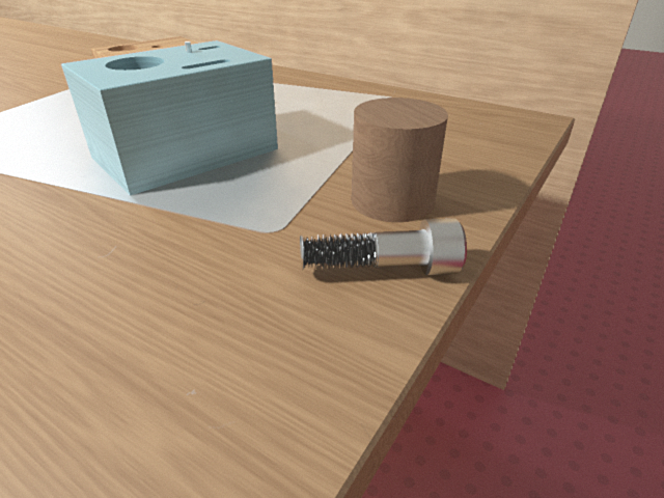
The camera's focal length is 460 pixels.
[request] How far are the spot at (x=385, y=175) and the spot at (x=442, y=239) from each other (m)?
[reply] 0.067 m.
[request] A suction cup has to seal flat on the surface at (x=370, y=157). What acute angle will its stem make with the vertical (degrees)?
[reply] 90 deg.
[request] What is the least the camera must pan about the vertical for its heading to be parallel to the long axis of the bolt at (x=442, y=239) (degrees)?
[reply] 86 deg.
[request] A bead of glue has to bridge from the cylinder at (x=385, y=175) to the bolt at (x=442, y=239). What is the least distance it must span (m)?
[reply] 0.036 m.
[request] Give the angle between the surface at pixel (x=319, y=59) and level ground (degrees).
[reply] 90 deg.
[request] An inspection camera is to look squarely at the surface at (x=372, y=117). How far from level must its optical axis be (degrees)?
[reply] 89 deg.
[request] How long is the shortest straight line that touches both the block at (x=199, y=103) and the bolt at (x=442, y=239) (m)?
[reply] 0.145 m.
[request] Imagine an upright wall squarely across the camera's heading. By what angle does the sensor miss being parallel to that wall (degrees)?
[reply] 35 deg.
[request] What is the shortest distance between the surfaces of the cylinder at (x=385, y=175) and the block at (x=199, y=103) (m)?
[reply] 0.098 m.
